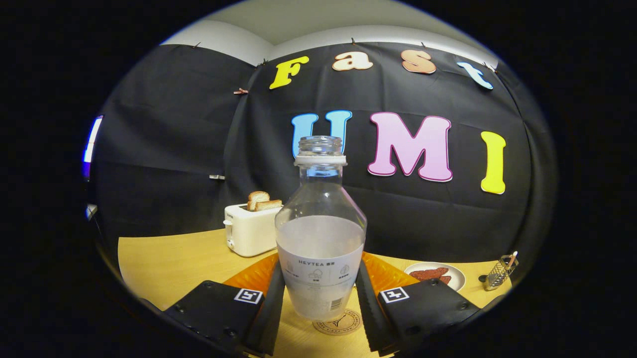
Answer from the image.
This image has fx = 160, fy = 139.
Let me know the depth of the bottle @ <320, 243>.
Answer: 8.6 centimetres.
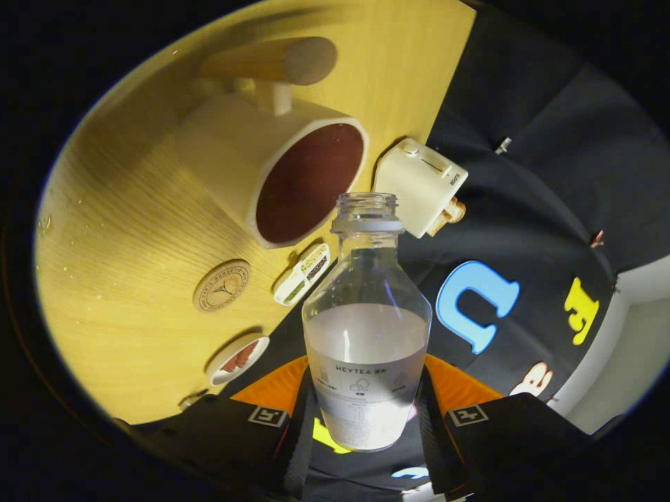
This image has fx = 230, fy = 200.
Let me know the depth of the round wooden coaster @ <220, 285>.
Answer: 24.7 centimetres.
